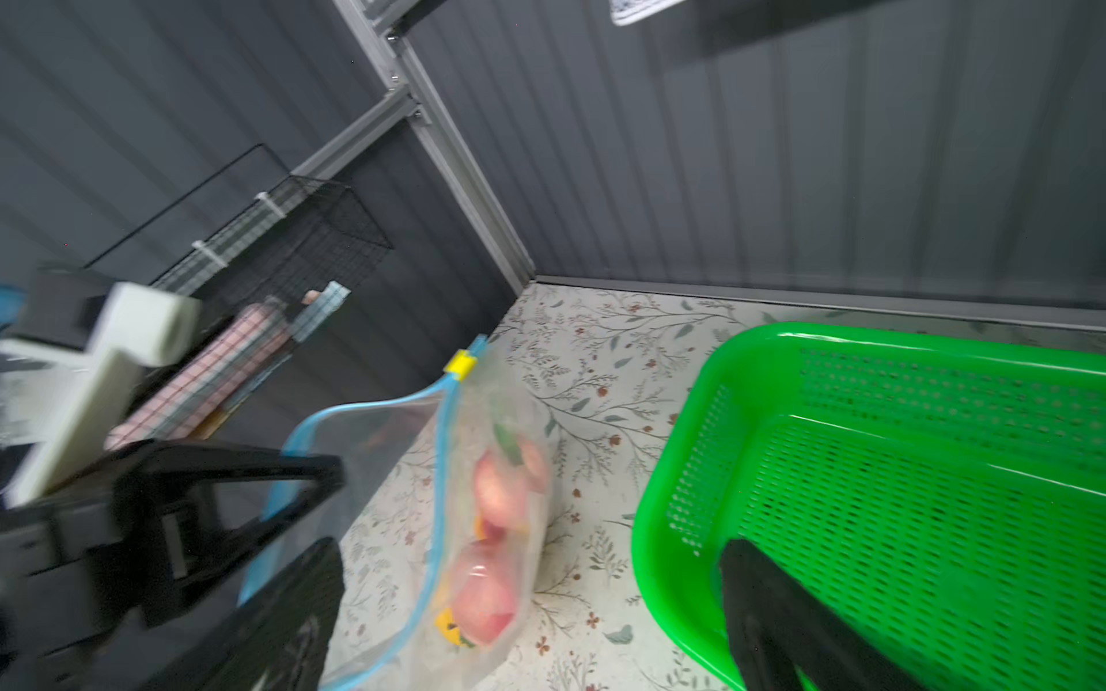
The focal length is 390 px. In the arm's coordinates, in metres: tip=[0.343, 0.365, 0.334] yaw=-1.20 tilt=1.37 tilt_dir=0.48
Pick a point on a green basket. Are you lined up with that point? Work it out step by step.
Green basket: pixel (900, 459)
Going straight down, the gripper lands: below the image
Gap right in the image ~ 0.194 m
Gap up in the image ~ 0.154 m
Image right, in the arm's axes = (cos(yaw), sin(yaw)) = (cos(-1.20), sin(-1.20)) = (0.362, -0.932)
Image up, in the arm's axes = (-sin(yaw), cos(yaw)) = (0.932, 0.362)
Move = gap right * image right + gap up * image up = 0.194 * (0.362, -0.932) + 0.154 * (0.932, 0.362) = (0.214, -0.125) m
Target = tip + move = (0.343, 0.365) + (0.214, -0.125) = (0.557, 0.240) m
Distance to move = sqrt(0.214**2 + (-0.125)**2) = 0.248 m
Lined up (within 0.02 m)? 0.248 >= 0.02, so no
